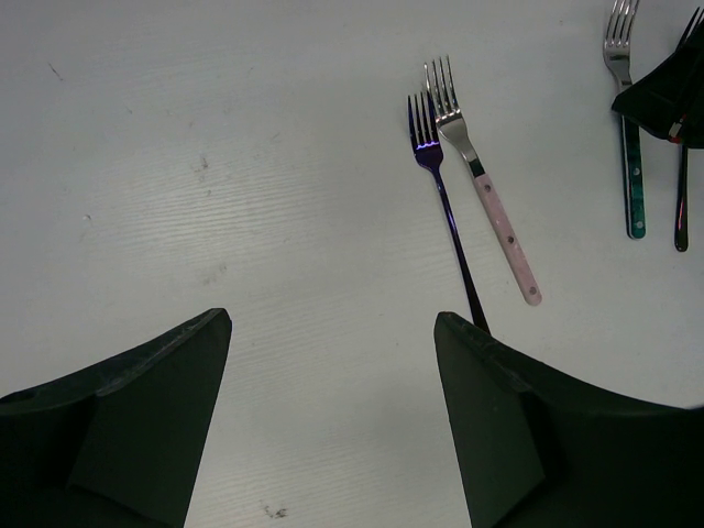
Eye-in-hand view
<question>depth from camera for the dark blue fork located at (428, 155)
[meters] A rough figure will do. Leave out the unit.</question>
<answer>0.35</answer>
<question>need to line the fingers up with the pink-handled fork located at (490, 215), which way, left or right?</question>
<answer>right</answer>
<question>Advance the TCP 0.3 meters along its approach direction: would it remain short of the pink-handled fork located at (490, 215)? Yes or no?</question>
<answer>No.</answer>
<question>Looking at the image, is the dark blue fork located at (428, 155) situated on the gripper's left or right?</question>
<answer>right</answer>
